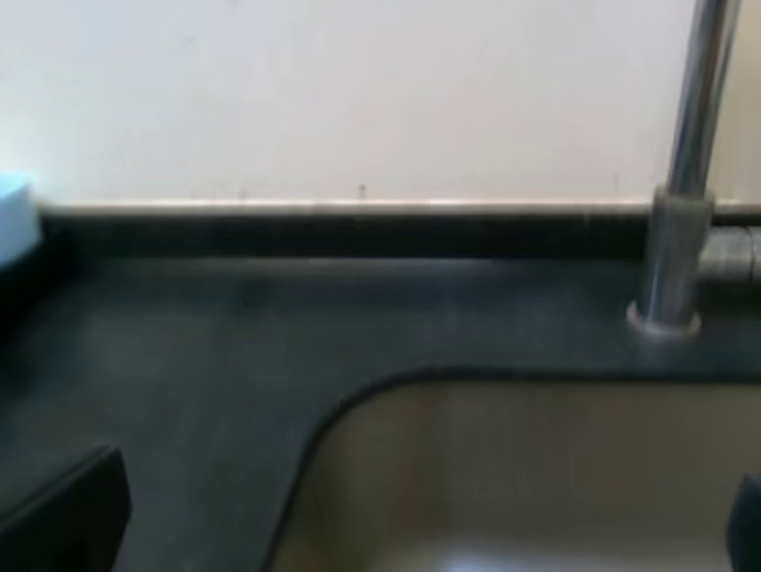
In this image, the faucet sits on the gripper's right.
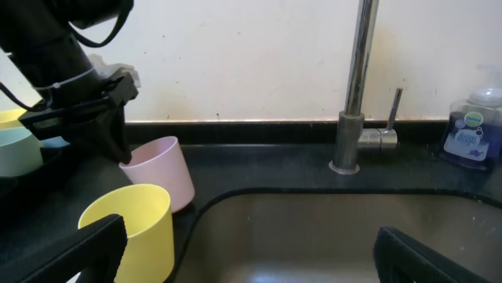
In this image, the faucet sits on the gripper's right.
